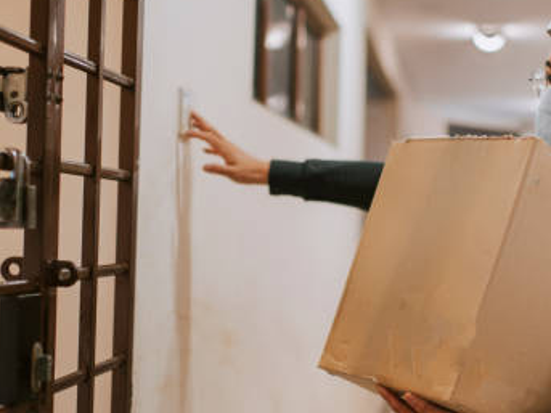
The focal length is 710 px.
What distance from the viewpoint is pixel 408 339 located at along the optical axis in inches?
36.3

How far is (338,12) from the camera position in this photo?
3.13m

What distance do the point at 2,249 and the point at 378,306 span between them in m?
0.65

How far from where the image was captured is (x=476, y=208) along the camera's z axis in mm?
895

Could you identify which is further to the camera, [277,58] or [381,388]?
[277,58]

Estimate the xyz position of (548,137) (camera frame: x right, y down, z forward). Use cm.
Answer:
(45, -11, 114)

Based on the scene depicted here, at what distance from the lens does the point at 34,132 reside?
0.88 metres

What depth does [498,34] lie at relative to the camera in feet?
16.8

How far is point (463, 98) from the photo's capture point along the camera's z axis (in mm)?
8211

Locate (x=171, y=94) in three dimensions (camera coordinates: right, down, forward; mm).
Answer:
(-192, -209, 1365)

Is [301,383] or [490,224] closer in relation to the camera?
[490,224]

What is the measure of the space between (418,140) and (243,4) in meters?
0.93

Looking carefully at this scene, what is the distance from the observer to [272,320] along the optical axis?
211 centimetres

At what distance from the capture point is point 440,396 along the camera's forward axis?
2.84ft

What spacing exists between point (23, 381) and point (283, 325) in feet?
4.72

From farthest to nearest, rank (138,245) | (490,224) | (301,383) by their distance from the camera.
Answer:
1. (301,383)
2. (138,245)
3. (490,224)

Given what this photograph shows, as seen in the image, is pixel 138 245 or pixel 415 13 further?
pixel 415 13

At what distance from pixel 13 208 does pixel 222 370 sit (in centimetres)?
96

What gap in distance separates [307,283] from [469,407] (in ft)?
5.72

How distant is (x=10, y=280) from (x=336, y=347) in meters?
0.44

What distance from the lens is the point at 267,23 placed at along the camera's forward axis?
2428 millimetres

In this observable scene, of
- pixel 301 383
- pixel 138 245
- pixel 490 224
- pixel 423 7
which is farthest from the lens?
pixel 423 7

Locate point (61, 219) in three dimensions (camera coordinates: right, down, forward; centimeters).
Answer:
(-36, 2, 127)
